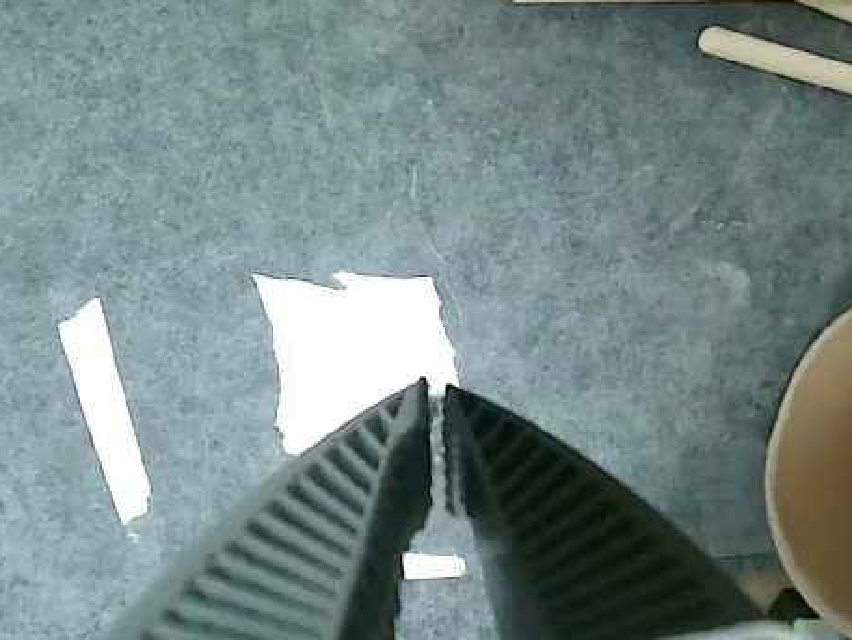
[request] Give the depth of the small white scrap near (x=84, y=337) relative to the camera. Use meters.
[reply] Roughly 0.210 meters
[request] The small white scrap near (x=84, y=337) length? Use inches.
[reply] Roughly 2.3 inches
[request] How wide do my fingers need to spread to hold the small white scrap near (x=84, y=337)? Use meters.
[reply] Roughly 0.012 meters
